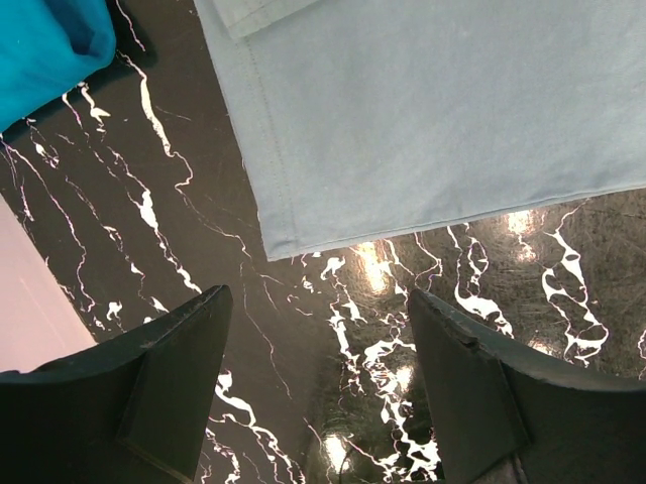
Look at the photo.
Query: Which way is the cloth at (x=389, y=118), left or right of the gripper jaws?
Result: right
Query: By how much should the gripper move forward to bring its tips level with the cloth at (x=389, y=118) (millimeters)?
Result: 120 mm
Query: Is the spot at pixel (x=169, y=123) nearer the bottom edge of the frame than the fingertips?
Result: no
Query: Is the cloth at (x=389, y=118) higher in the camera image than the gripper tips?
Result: yes
